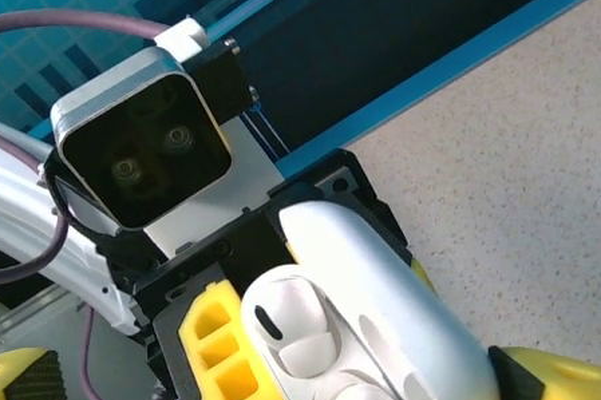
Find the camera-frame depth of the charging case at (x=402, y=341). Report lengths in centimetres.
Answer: I'd estimate 8.5 cm.
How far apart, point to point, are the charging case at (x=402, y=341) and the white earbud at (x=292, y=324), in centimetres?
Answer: Around 2.9 cm.
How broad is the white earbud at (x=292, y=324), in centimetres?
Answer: 1.4 cm
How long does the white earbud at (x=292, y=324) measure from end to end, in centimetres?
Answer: It measures roughly 2.1 cm.
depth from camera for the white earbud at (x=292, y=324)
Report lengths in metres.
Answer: That's 0.108 m.
